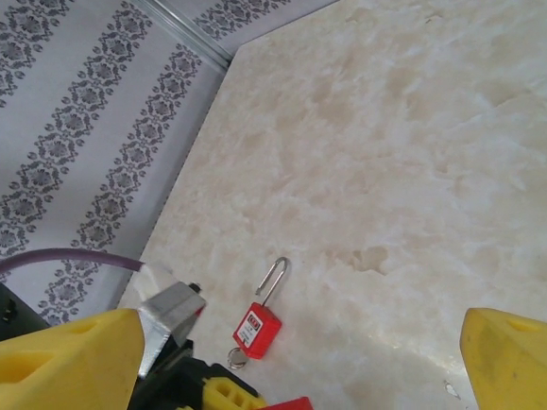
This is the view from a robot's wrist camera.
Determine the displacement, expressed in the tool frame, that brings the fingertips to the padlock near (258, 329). Left 43 mm, then down 231 mm, then forward 217 mm.
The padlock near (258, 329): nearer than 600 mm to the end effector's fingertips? Yes.
